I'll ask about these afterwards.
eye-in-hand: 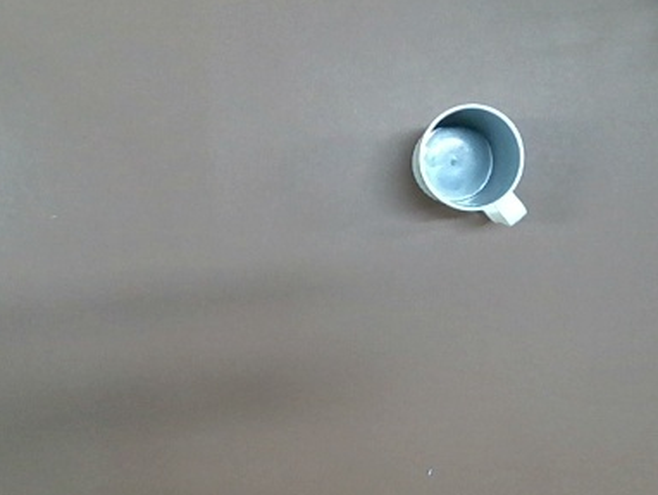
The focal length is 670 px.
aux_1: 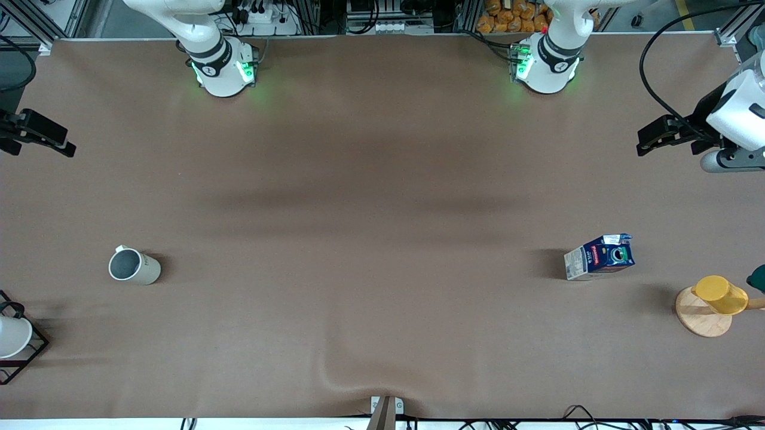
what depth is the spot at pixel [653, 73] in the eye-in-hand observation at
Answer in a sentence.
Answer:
The depth of the spot at pixel [653, 73] in the eye-in-hand observation is 60.7 cm.
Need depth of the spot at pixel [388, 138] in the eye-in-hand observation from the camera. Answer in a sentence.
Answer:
In camera coordinates, the spot at pixel [388, 138] in the eye-in-hand observation has a depth of 62.2 cm.
